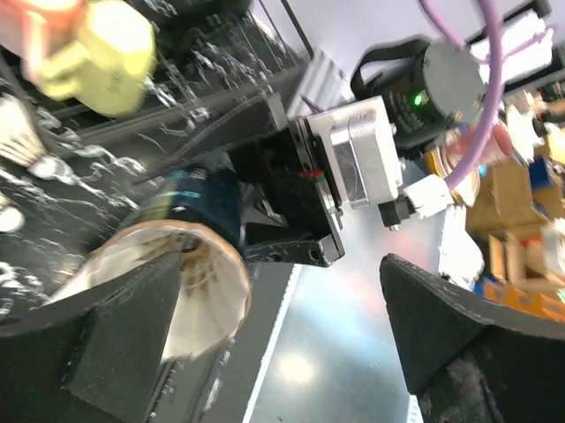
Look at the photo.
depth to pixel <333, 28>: 689 mm
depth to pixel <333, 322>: 587 mm
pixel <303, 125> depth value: 211 mm
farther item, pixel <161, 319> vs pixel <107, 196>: pixel <107, 196>
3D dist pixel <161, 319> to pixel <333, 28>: 716 mm
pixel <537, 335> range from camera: 62 mm
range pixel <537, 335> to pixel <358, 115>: 130 mm
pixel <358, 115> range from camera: 170 mm
